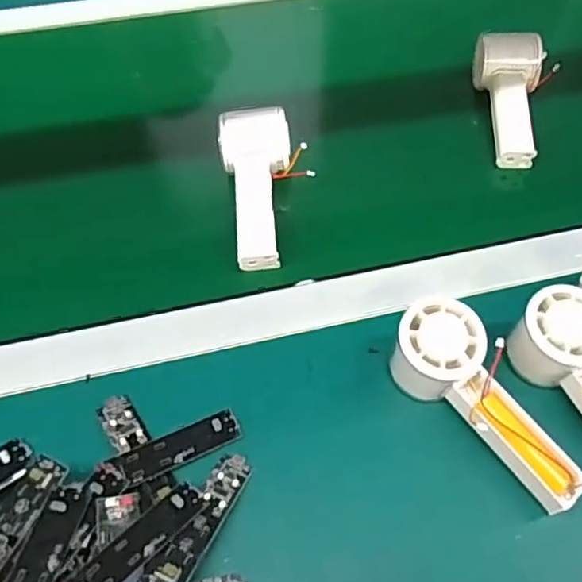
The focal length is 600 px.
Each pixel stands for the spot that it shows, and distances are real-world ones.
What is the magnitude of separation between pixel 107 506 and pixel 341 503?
0.479 ft

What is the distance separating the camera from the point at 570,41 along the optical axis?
32.92 inches

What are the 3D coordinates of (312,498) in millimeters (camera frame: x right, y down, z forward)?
(15, 136, 404)

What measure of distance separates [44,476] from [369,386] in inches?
8.56

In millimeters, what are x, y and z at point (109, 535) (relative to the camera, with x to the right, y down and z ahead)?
(-104, 141, 368)

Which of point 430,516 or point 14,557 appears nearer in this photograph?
point 14,557

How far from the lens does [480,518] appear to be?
1.277 ft

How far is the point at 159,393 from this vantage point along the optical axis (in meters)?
0.444

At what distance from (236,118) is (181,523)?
12.70 inches

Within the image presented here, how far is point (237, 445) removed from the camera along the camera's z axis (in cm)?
41.6

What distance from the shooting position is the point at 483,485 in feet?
1.297

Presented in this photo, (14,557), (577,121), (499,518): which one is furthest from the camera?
(577,121)

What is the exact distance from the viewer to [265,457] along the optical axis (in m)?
0.413

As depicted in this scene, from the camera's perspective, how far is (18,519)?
1.223 feet

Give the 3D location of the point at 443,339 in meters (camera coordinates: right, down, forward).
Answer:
(0.101, 0.032, 0.390)

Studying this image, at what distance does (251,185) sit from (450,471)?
0.274 meters

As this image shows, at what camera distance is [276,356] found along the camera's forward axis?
1.491ft

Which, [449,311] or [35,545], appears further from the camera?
[449,311]

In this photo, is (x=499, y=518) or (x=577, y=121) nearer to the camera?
(x=499, y=518)

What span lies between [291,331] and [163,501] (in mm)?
149

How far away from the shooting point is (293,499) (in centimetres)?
40.2

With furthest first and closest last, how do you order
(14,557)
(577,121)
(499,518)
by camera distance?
(577,121), (499,518), (14,557)

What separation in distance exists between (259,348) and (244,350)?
11mm
